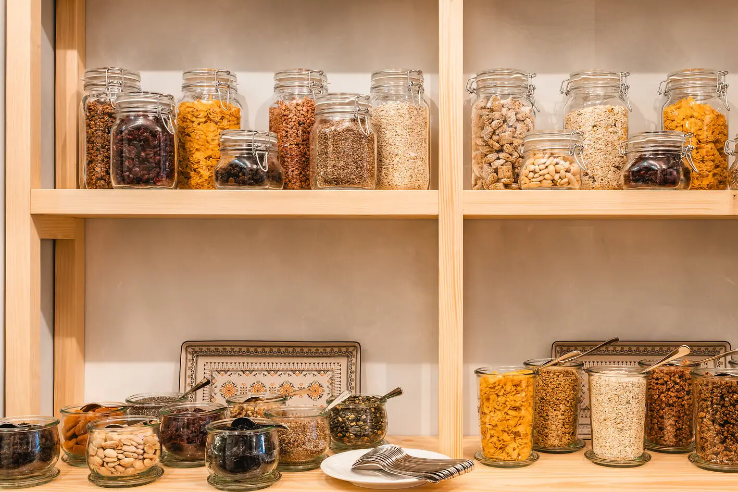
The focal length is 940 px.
Prompt: Say the depth of the jar of corn flakes at <699, 121>.
Response: About 1.65 meters.

Prompt: Say the depth of the spot at <88, 241>.
Response: About 1.83 meters.

Prompt: Say the depth of the decorative patterned tray at <627, 356>.
Response: About 1.81 meters.

Prompt: Say the depth of the glass jar base at <720, 466>.
Response: About 1.57 meters.

Prompt: Say the depth of the clear glass jar at <100, 122>.
Response: About 1.63 meters.

Prompt: Say the depth of the white ceramic plate.
Response: About 1.49 meters.

